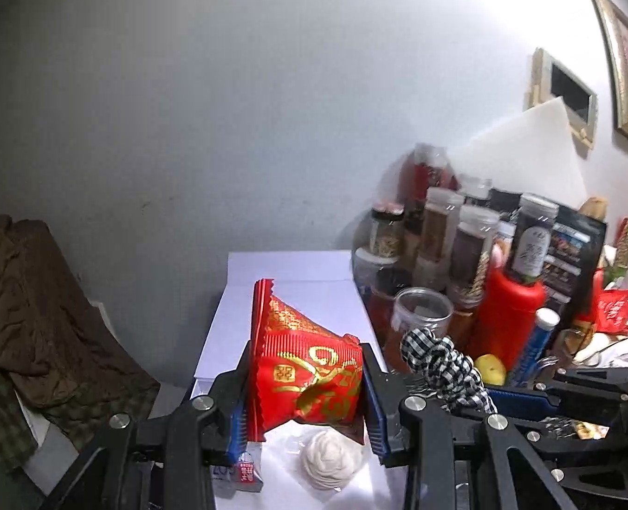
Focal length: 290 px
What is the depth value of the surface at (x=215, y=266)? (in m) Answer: about 0.573m
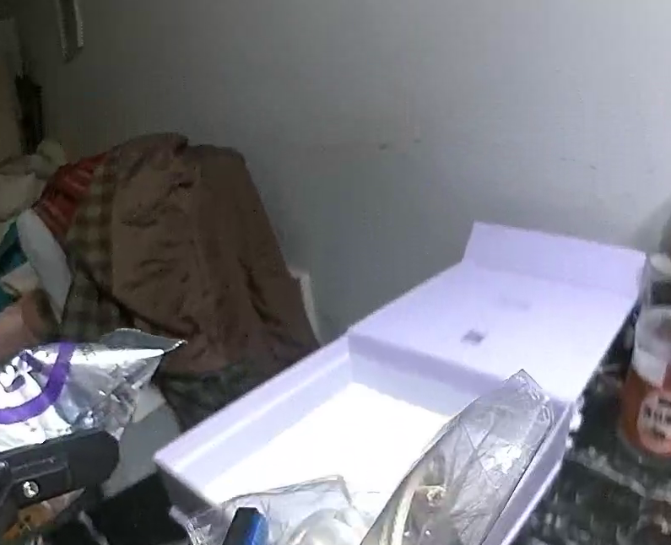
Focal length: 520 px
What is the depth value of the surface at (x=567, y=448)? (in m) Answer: about 0.384m
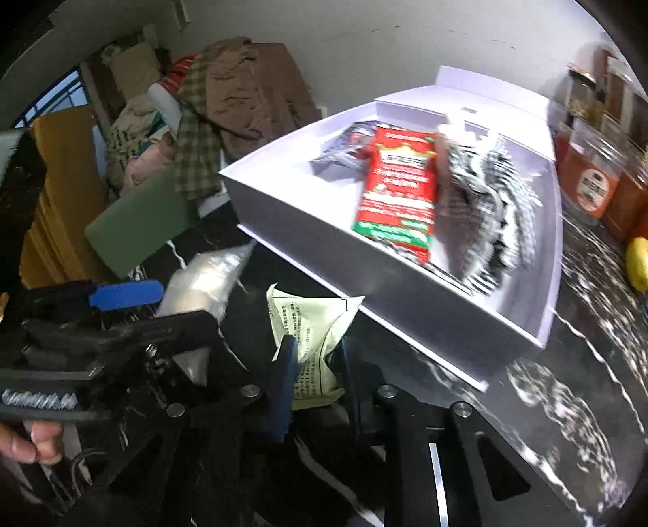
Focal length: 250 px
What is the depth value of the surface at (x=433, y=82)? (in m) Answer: about 0.393m
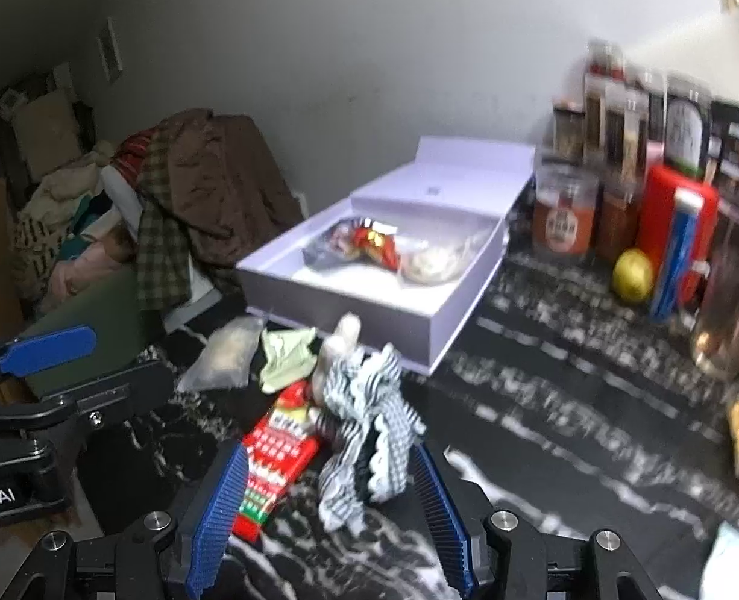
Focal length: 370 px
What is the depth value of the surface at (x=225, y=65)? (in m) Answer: about 0.948m
